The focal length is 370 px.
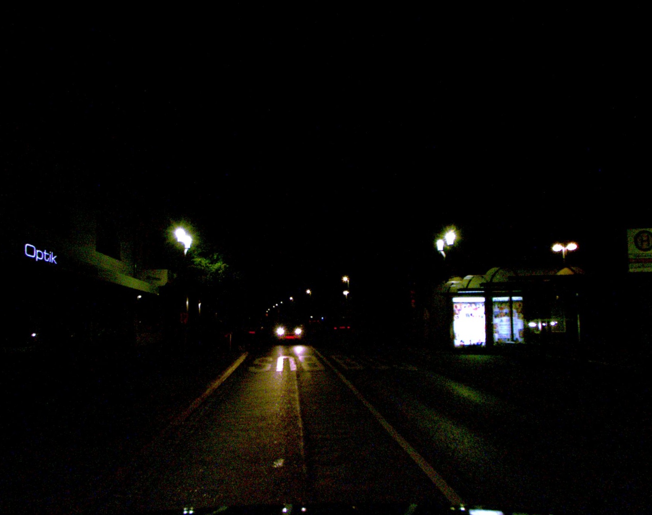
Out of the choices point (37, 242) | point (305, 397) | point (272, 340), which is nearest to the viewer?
point (305, 397)

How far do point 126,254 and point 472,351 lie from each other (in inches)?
620

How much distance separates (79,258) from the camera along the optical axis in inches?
512

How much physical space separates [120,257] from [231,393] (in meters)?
11.8

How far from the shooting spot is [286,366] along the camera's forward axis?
1177 centimetres

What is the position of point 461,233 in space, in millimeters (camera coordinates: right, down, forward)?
(15758, -2591, 46058)

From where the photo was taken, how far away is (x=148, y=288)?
16500 millimetres

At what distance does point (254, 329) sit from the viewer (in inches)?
1172

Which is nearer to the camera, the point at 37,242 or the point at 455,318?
the point at 37,242

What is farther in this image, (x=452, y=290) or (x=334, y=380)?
(x=452, y=290)

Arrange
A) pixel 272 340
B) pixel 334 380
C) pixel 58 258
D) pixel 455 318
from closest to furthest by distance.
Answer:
pixel 334 380 → pixel 58 258 → pixel 455 318 → pixel 272 340

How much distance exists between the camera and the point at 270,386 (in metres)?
8.52

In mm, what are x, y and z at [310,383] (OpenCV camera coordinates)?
(-372, 3099, 8784)

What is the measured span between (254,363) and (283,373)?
10.0 feet

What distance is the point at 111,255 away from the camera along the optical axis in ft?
53.5

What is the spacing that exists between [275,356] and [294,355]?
845 mm

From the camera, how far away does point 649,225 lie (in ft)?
89.3

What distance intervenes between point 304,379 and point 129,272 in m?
12.2

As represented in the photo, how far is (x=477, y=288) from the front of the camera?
13.0 m

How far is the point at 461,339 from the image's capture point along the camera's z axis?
1404 centimetres

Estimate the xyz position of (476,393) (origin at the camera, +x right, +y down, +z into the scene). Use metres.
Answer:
(3.30, 2.98, 8.07)

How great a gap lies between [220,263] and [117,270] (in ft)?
15.1
